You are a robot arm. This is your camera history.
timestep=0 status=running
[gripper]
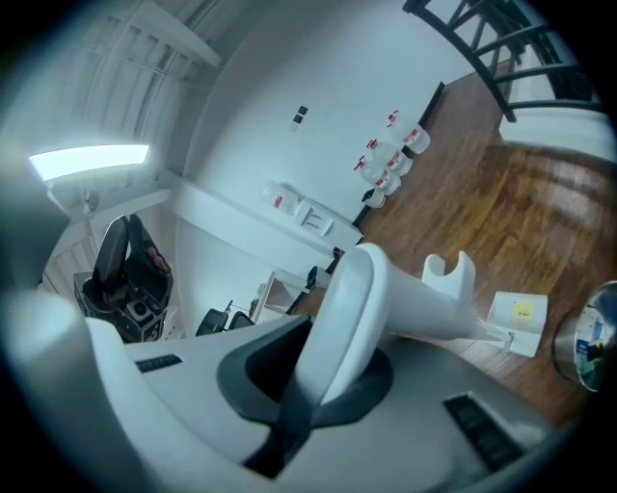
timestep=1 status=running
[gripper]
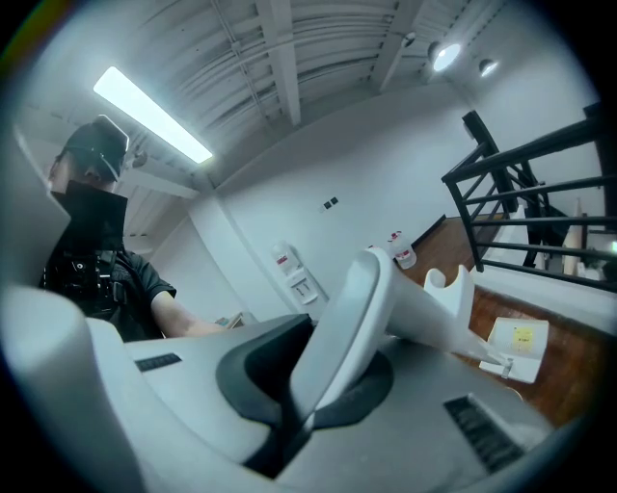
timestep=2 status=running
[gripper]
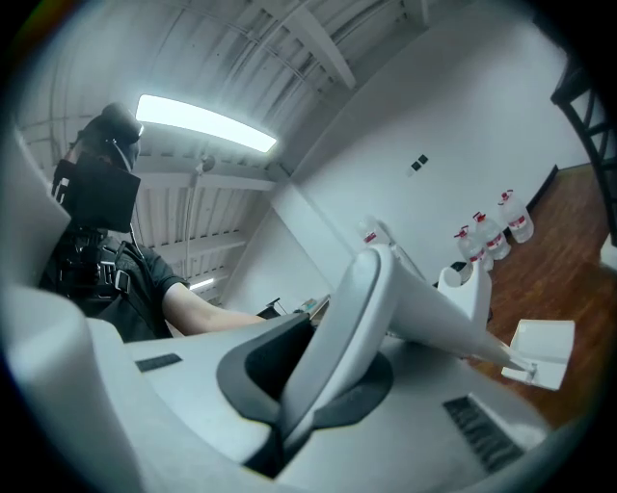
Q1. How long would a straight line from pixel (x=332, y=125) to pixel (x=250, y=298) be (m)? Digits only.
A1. 4.32

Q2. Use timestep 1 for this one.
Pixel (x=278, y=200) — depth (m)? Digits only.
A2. 2.04

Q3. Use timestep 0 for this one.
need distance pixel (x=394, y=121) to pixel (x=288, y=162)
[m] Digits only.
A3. 1.26

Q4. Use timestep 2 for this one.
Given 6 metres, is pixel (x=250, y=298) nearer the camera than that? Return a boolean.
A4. True

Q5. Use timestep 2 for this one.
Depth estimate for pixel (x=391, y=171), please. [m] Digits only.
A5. 1.48

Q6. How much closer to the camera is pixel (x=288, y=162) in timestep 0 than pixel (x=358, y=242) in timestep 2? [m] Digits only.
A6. 0.31

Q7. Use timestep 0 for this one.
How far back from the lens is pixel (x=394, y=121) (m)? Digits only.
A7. 1.10

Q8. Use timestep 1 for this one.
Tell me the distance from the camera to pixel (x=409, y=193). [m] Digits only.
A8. 2.00

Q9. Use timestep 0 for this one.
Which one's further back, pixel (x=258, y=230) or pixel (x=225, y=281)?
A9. pixel (x=225, y=281)

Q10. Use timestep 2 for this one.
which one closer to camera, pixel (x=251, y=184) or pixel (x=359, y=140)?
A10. pixel (x=359, y=140)

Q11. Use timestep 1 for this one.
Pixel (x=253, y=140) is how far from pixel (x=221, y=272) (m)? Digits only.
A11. 2.16

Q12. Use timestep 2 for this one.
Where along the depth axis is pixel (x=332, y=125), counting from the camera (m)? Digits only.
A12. 1.68

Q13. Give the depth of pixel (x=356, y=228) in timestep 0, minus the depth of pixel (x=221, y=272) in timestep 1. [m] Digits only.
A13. -0.33

